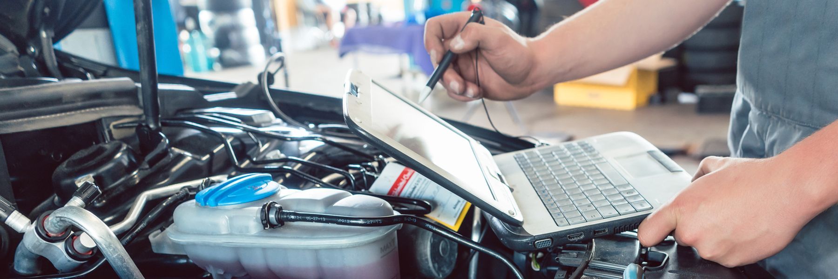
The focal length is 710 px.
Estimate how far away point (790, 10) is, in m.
0.748
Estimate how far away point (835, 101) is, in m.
0.686
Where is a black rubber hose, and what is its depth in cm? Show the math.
Pixel: (309, 164)
Edge pixels: (251, 158), (354, 177)
Span in the image = sqrt((354 - 251)^2 + (177 - 158)^2) = 105 px
Physical span: about 11.6 cm
Distance from the camera = focal length * physical span / span in the image = 710 * 11.6 / 105 = 78.4 cm
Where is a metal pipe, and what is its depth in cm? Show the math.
Pixel: (153, 196)
Edge pixels: (111, 226), (226, 175)
Span in the image = sqrt((226 - 111)^2 + (226 - 175)^2) = 126 px
Physical span: about 12.1 cm
Distance from the camera = focal length * physical span / span in the image = 710 * 12.1 / 126 = 68.2 cm
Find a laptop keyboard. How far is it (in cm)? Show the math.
Pixel: (578, 183)
Edge pixels: (515, 156), (649, 209)
Span in the image = sqrt((649 - 515)^2 + (209 - 156)^2) = 144 px
Physical span: about 15.1 cm
Distance from the camera = focal length * physical span / span in the image = 710 * 15.1 / 144 = 74.5 cm
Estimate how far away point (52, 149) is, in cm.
76.9
